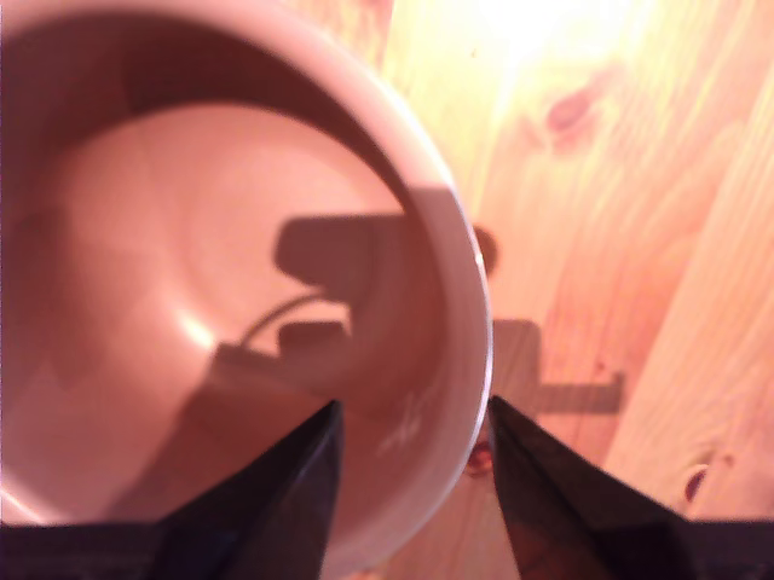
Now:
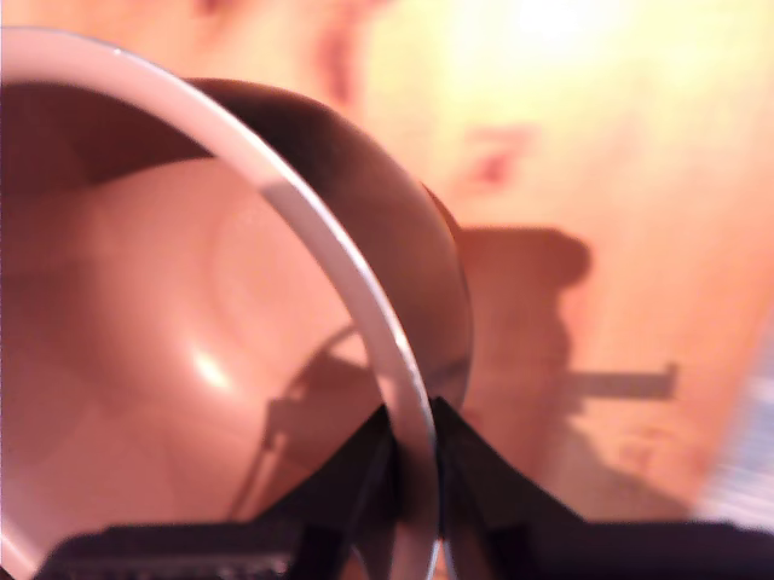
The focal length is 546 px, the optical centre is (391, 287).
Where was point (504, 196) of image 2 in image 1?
[568, 151]
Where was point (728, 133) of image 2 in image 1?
out of view
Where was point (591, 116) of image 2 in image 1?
[695, 56]
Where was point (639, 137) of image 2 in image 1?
[749, 89]
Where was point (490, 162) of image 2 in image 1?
[556, 104]
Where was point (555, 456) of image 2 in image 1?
hidden
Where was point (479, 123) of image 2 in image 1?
[549, 51]
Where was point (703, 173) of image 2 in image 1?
out of view
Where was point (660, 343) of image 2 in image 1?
[731, 348]
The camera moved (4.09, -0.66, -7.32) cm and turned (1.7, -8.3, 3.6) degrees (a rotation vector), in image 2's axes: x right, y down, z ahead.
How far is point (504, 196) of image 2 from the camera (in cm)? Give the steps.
Same point in image 1: (568, 151)
Lens distortion: small
Without the rotation = (568, 151) rotated by (-1.7, 8.3, -3.6) degrees = (649, 147)
Disparity in x = 649 − 504 = 145 px
Pixels from centre = 649 − 391 = 258 px
Depth = (focal length × move right − pixels from centre × move ahead) ÷ disparity = (546 × 4.09 − 258 × (-7.32)) ÷ 145 = (2233.14 − (-1888.56)) ÷ 145 = 4121.7 ÷ 145 = 28.4 cm
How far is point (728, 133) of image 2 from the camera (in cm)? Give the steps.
Same point in image 1: out of view, so can't triangulate
Depth ≈ 25.0 cm
